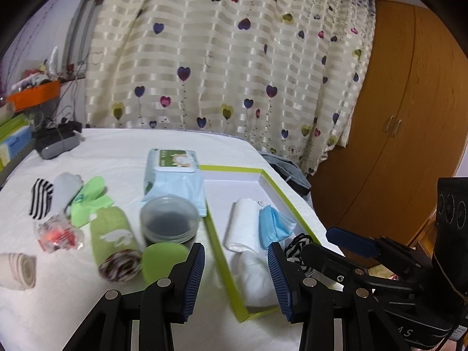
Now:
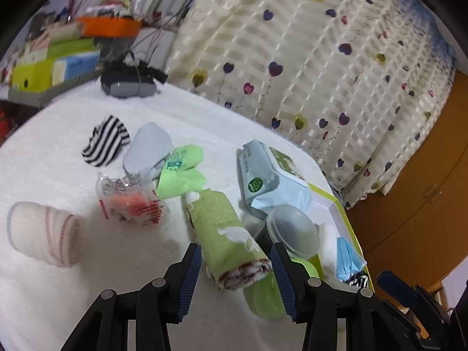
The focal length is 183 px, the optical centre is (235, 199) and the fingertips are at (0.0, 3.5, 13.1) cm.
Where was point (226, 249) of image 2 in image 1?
[103, 249]
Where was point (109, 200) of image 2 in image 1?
[42, 238]
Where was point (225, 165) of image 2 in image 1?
[132, 182]
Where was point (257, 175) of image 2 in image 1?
[148, 179]
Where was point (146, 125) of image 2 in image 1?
[57, 177]
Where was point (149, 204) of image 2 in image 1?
[63, 233]
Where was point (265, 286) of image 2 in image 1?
[142, 273]
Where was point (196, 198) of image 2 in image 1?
[94, 218]
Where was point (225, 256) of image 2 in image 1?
[102, 255]
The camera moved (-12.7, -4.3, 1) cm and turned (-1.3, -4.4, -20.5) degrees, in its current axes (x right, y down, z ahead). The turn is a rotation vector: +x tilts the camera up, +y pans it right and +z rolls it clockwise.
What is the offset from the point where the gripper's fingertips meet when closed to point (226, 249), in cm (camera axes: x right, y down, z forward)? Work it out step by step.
Same point in image 1: (103, 249)
Lens distortion: too large to triangulate
Depth ≈ 14.7 cm
Right of the camera = (x - centre x) × depth / focal length = (226 - 235) × 14.7 / 183 = -0.7 cm
Down from the camera = (y - centre y) × depth / focal length = (249 - 199) × 14.7 / 183 = 4.0 cm
From the fingertips = (right, down, depth) - fingertips = (-0.7, 4.0, 14.7) - (0.0, 3.5, 13.1) = (-0.7, 0.5, 1.6) cm
Would closing now pinch that exact spot? maybe
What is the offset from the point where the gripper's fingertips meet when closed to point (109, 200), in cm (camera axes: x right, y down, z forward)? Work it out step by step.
Same point in image 1: (42, 238)
Lens distortion: too large to triangulate
Depth ≈ 13.8 cm
Right of the camera ≈ -11.5 cm
Down from the camera ≈ 0.0 cm
From the fingertips = (right, down, depth) - fingertips = (-11.5, 0.0, 13.8) - (0.0, 3.5, 13.1) = (-11.5, -3.5, 0.7) cm
Would closing now pinch that exact spot? no
